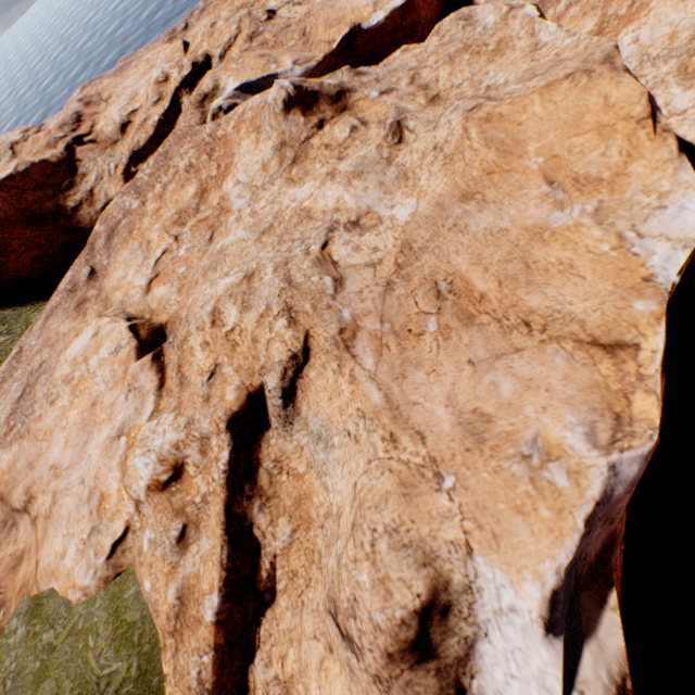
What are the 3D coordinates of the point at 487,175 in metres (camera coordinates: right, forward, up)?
(5.92, 14.74, 7.30)

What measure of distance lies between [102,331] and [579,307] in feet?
80.5

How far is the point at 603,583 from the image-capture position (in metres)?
8.93

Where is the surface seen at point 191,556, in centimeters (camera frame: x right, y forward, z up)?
(-598, 1334, -802)

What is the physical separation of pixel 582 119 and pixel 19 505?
103 feet

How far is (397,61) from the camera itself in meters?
26.7

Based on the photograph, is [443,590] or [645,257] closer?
[443,590]

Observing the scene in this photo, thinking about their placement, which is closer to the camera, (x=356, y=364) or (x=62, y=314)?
(x=356, y=364)

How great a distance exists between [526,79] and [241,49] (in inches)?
1180

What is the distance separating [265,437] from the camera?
47.6 feet

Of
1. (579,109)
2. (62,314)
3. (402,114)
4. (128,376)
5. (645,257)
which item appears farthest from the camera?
(62,314)

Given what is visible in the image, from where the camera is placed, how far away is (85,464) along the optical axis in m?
17.1

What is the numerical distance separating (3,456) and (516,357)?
1027 inches

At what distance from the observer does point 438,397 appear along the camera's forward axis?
458 inches

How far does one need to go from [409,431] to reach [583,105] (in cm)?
1475

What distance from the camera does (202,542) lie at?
1336 cm

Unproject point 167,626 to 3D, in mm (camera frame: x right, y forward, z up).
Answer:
(-6639, 12836, -10289)

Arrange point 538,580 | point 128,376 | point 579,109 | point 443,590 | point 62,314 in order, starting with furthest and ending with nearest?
point 62,314 > point 128,376 > point 579,109 > point 443,590 > point 538,580

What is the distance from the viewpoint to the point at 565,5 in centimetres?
2462

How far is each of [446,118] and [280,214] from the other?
1001cm

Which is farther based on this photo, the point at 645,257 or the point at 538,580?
the point at 645,257

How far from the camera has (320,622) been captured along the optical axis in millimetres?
11570

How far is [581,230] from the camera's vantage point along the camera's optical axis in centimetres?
1281
